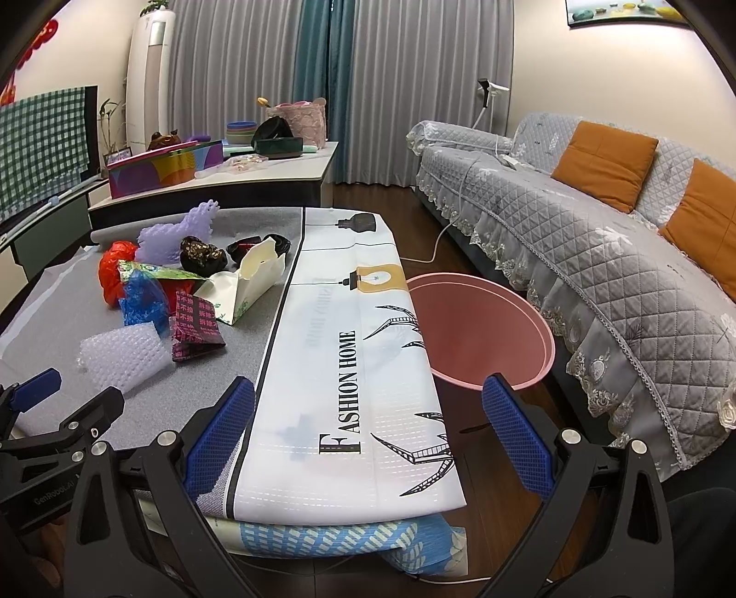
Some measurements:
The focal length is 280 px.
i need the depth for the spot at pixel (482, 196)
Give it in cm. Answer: 86.9 cm, roughly.
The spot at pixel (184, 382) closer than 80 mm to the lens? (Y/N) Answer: N.
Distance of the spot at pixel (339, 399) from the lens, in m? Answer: Around 0.206 m.
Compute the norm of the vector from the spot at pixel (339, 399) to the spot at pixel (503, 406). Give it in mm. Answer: Just about 141 mm.
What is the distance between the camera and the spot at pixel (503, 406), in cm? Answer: Maybe 9.0 cm.
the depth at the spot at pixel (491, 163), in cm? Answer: It's 104.1 cm away.
